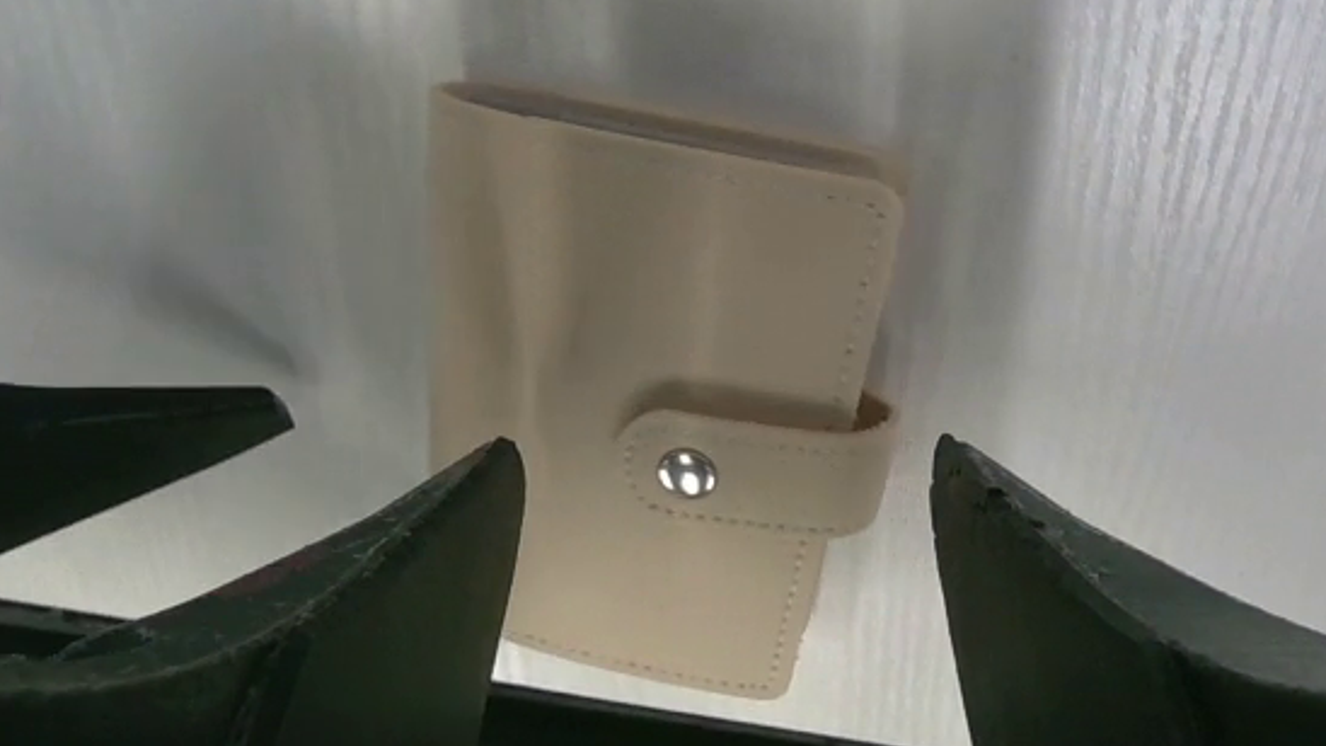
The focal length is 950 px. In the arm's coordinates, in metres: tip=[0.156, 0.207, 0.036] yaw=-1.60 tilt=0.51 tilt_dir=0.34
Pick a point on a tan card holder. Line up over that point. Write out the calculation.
Tan card holder: pixel (661, 287)
Where the gripper would land: (735, 439)
Gap right in the picture ≈ -0.012 m
Gap up in the picture ≈ 0.025 m
Picture right, in the arm's axes = (cos(yaw), sin(yaw)) = (cos(-1.60), sin(-1.60)) = (-0.029, -1.000)
Picture up, in the arm's axes = (-sin(yaw), cos(yaw)) = (1.000, -0.029)
Move = gap right * picture right + gap up * picture up = -0.012 * (-0.029, -1.000) + 0.025 * (1.000, -0.029) = (0.025, 0.011) m
New position = tip + move = (0.156, 0.207) + (0.025, 0.011) = (0.181, 0.218) m
Length of the move = sqrt(0.025^2 + 0.011^2) = 0.027 m
Lined up before moving (within 0.02 m)? 0.027 >= 0.02, so no
